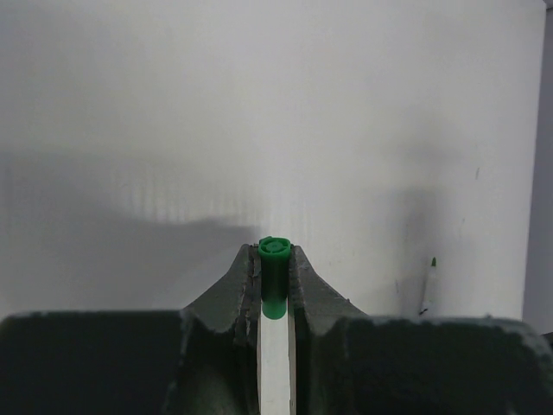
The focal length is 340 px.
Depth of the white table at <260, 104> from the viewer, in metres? 0.156 m
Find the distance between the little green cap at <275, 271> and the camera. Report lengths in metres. 0.128 m
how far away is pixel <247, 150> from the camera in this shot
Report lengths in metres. 0.154 m
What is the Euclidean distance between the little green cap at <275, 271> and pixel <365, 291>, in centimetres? 11.2 cm
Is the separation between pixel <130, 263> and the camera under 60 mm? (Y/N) N
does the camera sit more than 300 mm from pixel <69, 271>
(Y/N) N
